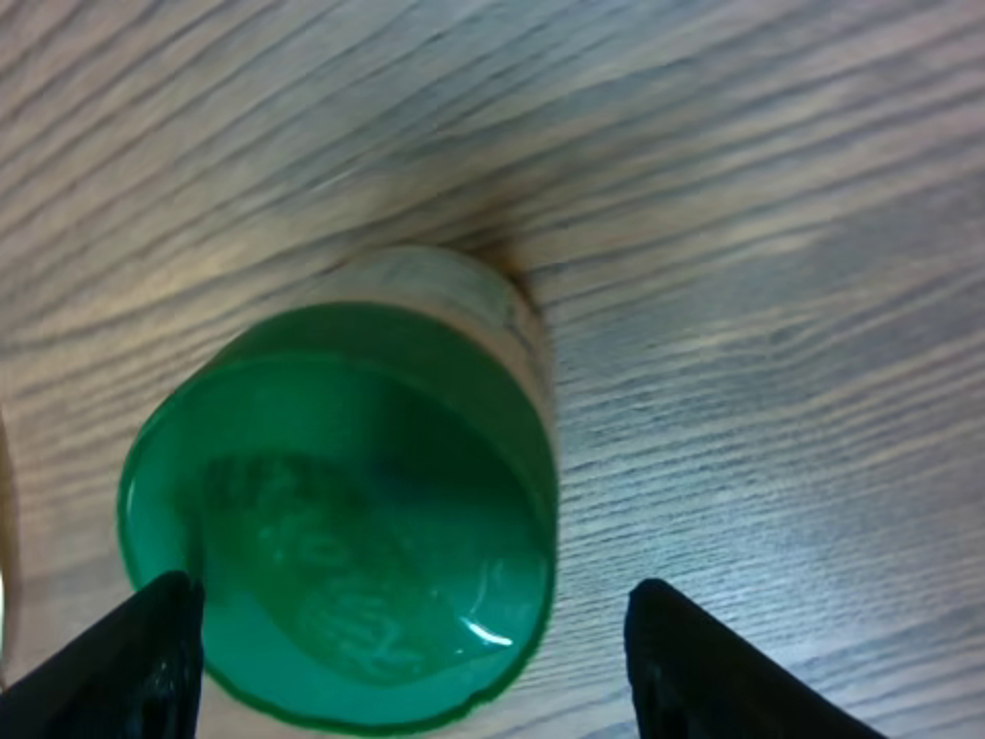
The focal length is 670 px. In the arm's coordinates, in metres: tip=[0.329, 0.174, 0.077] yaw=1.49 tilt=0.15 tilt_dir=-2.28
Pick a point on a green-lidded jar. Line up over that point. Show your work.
Green-lidded jar: pixel (339, 473)
Going straight down, the gripper lands at: (429, 610)
Gap right in the picture ≈ -0.012 m
Gap up in the picture ≈ 0.021 m
Picture right, in the arm's axes = (cos(yaw), sin(yaw)) = (cos(1.49), sin(1.49)) = (0.081, 0.997)
Picture up, in the arm's axes = (-sin(yaw), cos(yaw)) = (-0.997, 0.081)
Move = gap right * picture right + gap up * picture up = -0.012 * (0.081, 0.997) + 0.021 * (-0.997, 0.081) = (-0.022, -0.010) m
Target = tip + move = (0.329, 0.174) + (-0.022, -0.010) = (0.307, 0.164) m
Distance to move = sqrt((-0.022)^2 + (-0.010)^2) = 0.024 m
Lined up before moving (within 0.02 m)? 0.024 >= 0.02, so no
